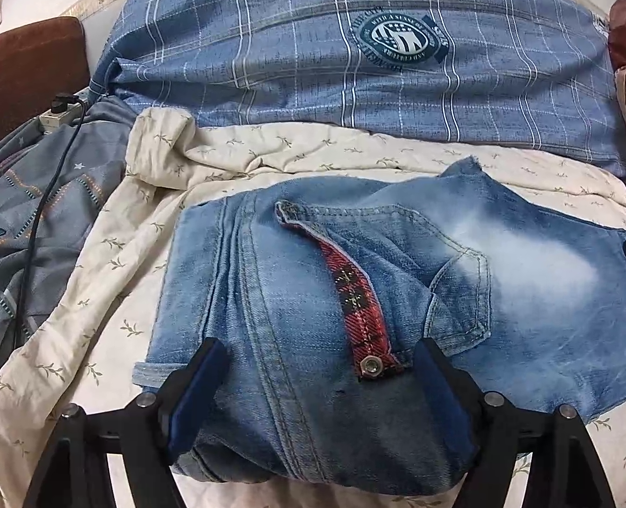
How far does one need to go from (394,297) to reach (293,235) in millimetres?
67

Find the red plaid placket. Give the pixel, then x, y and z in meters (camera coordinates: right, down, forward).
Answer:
(359, 304), at (0.022, 0.023, 0.130)

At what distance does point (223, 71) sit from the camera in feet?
1.076

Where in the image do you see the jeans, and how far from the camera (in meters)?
[317,318], 0.130 meters

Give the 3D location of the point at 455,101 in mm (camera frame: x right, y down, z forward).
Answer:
(218, -238, 359)

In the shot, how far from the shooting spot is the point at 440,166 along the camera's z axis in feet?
1.041

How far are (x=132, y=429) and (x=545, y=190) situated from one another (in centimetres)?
44.6

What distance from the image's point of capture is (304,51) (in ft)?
1.087

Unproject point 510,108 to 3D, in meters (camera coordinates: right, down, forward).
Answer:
(0.327, -0.247, 0.348)

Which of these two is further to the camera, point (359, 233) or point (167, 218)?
point (167, 218)

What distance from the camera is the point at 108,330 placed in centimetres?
17.6

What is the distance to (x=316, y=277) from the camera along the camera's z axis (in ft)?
0.472

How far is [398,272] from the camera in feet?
0.472

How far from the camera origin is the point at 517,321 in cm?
14.0

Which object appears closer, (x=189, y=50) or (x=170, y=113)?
(x=170, y=113)

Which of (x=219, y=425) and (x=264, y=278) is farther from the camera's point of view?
(x=264, y=278)

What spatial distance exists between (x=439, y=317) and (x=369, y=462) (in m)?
0.076

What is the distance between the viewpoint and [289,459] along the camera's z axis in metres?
0.085

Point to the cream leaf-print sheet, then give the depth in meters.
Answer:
(98, 243), 0.222 meters

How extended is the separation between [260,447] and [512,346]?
0.467ft
